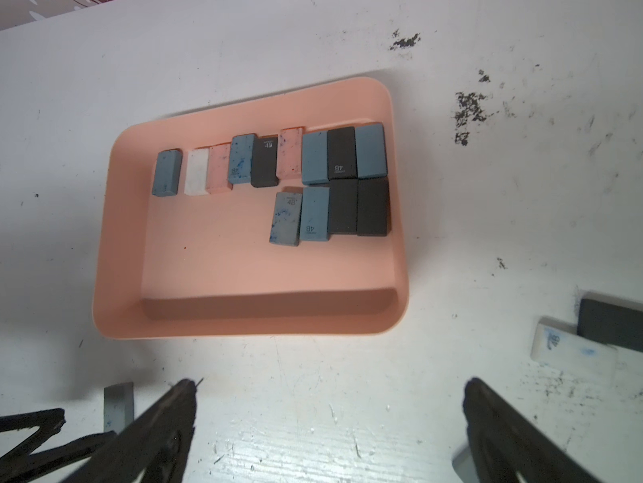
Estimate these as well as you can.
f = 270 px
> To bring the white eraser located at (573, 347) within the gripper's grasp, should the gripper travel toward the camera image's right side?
Yes
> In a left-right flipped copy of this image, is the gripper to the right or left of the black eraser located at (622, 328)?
Right
